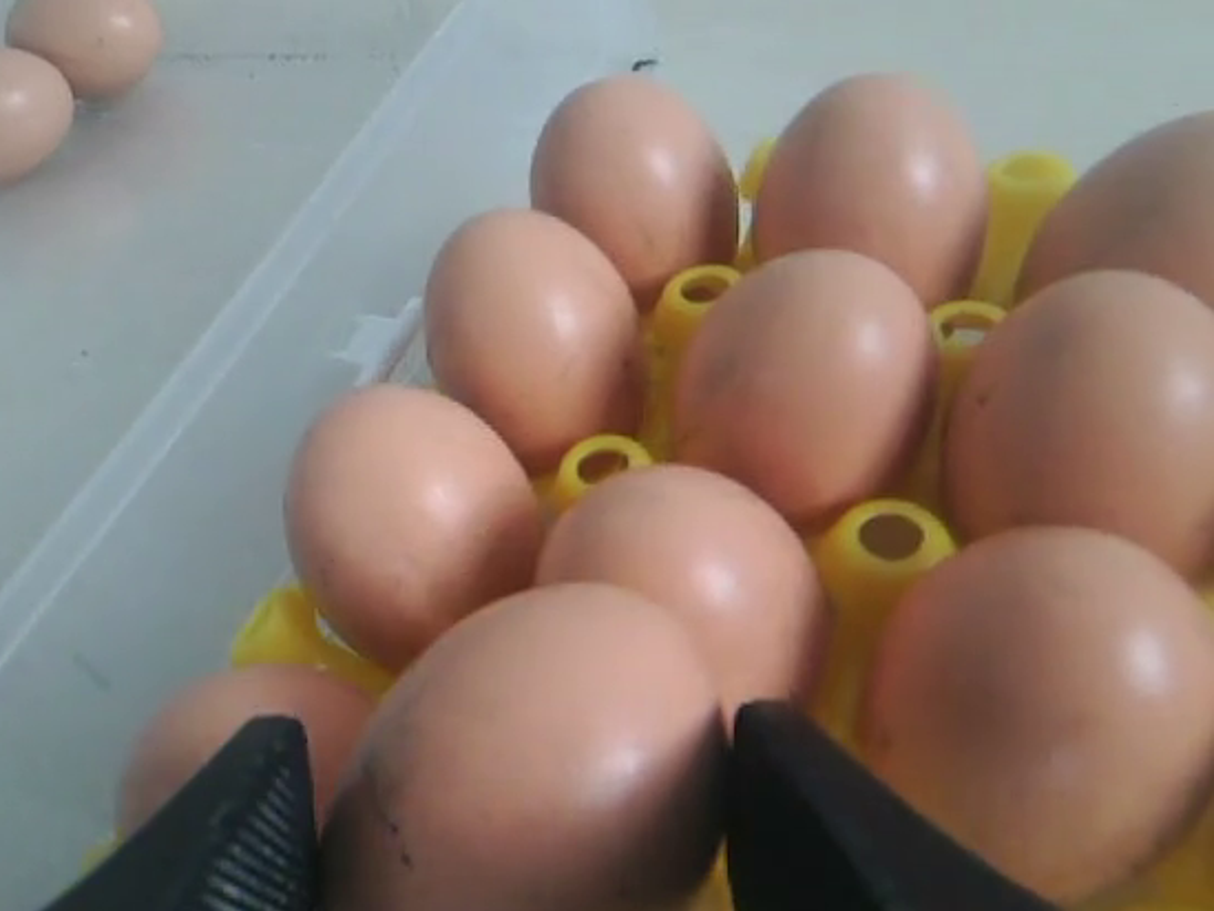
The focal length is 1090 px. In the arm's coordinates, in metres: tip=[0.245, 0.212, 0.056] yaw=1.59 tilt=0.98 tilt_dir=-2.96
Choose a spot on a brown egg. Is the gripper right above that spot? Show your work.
Brown egg: pixel (507, 887)
Spot straight below the gripper: (516, 794)
Offset right in the image ≈ 0.002 m
Offset up in the image ≈ -0.013 m
Image right, in the arm's axes = (cos(yaw), sin(yaw)) = (cos(1.59), sin(1.59)) = (-0.019, 1.000)
Image up, in the arm's axes = (-sin(yaw), cos(yaw)) = (-1.000, -0.019)
Move = offset right × image right + offset up × image up = 0.002 × (-0.019, 1.000) + (-0.013) × (-1.000, -0.019) = (0.013, 0.002) m
Target = tip + move = (0.245, 0.212) + (0.013, 0.002) = (0.258, 0.214) m
Distance to move = √(0.013² + 0.002²) = 0.013 m
Lined up (within 0.02 m)? 0.013 < 0.02, so yes
